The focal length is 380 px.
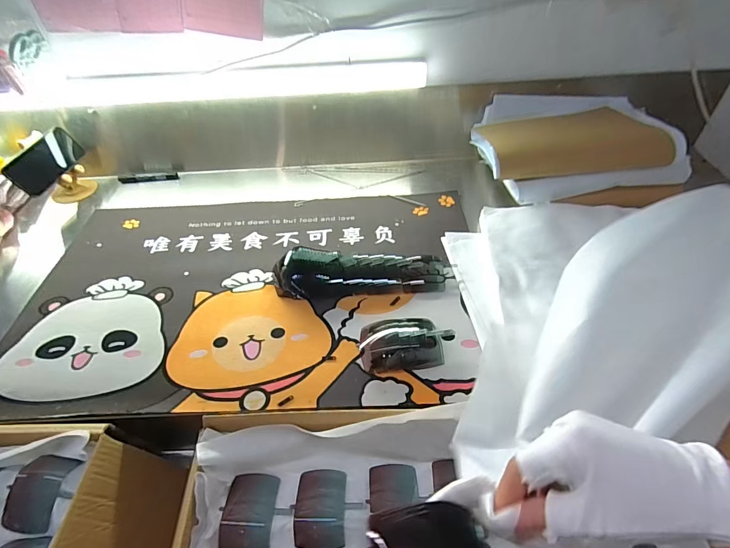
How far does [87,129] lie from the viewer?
885 millimetres

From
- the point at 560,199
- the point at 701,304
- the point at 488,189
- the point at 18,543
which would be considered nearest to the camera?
the point at 701,304

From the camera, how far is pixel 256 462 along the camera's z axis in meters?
0.50

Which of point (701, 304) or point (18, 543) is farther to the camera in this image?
point (18, 543)

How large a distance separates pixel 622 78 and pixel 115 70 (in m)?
1.09

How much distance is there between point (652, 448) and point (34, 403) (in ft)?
2.42

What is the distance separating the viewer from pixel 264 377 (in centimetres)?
56.4

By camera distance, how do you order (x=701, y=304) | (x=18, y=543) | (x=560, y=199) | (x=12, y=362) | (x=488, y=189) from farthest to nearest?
(x=488, y=189) → (x=560, y=199) → (x=12, y=362) → (x=18, y=543) → (x=701, y=304)

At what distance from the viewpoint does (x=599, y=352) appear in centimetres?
40.4

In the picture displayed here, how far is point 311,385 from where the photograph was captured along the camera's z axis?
0.55 meters

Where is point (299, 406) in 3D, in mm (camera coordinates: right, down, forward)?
(-91, 183, 528)

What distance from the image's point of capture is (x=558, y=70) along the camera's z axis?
2.708 ft

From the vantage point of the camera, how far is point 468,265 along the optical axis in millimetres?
674

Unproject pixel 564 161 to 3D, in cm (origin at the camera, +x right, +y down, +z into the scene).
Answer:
(39.0, -21.9, 75.0)

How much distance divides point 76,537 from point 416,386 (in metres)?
0.44

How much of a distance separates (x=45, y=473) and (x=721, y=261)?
0.90 metres

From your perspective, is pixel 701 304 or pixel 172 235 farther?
pixel 172 235

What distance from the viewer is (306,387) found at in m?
0.55

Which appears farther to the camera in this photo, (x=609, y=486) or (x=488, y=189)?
(x=488, y=189)

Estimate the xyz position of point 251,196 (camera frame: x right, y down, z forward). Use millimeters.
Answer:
(-262, -177, 875)

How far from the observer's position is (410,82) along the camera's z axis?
2.701ft

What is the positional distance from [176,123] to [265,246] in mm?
383

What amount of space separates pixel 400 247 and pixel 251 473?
450 millimetres
